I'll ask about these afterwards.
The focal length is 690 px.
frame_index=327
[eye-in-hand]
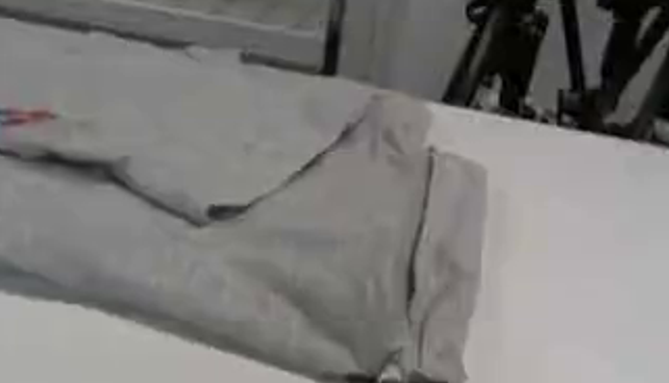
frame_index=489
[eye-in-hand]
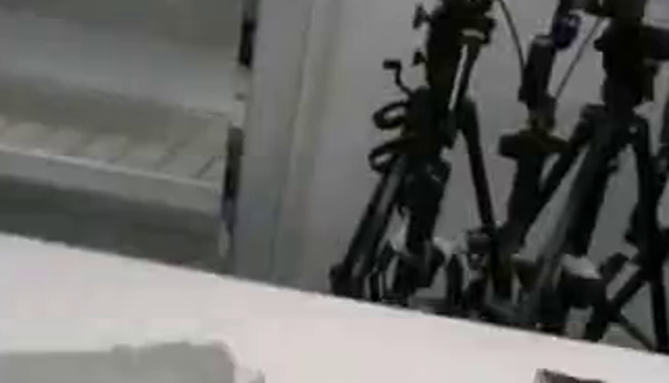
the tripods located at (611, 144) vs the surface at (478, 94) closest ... the tripods located at (611, 144)
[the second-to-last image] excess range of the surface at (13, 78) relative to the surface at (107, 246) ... 17.7 centimetres
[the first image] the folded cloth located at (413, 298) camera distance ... 28.6 centimetres
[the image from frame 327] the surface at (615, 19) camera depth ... 96.2 centimetres
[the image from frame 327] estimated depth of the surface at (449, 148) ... 46.9 centimetres
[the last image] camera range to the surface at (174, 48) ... 126.6 centimetres
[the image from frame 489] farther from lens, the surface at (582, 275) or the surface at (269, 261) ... the surface at (269, 261)
